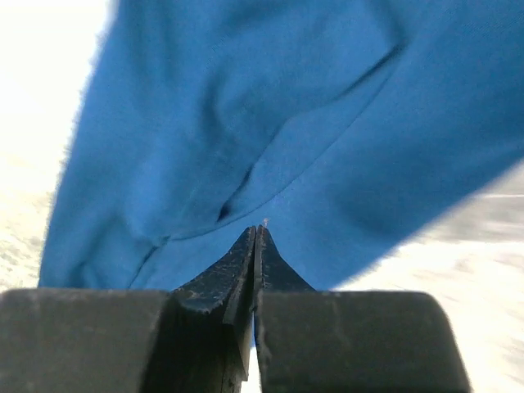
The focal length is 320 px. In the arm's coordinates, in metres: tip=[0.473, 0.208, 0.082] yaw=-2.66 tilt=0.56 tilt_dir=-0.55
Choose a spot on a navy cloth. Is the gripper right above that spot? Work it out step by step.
Navy cloth: pixel (332, 120)
Spot straight below the gripper: (287, 192)
Error right in the picture ≈ 0.025 m
Error up in the picture ≈ 0.045 m
Picture right, in the arm's axes = (cos(yaw), sin(yaw)) = (cos(-2.66), sin(-2.66)) = (-0.886, -0.463)
Picture up, in the arm's axes = (-sin(yaw), cos(yaw)) = (0.463, -0.886)
Move = error right × picture right + error up × picture up = 0.025 × (-0.886, -0.463) + 0.045 × (0.463, -0.886) = (-0.001, -0.051) m
Target = tip + move = (0.473, 0.208) + (-0.001, -0.051) = (0.472, 0.157) m
Distance to move = √((-0.001)² + (-0.051)²) = 0.051 m
Lined up (within 0.02 m)? 0.051 ≥ 0.02, so no
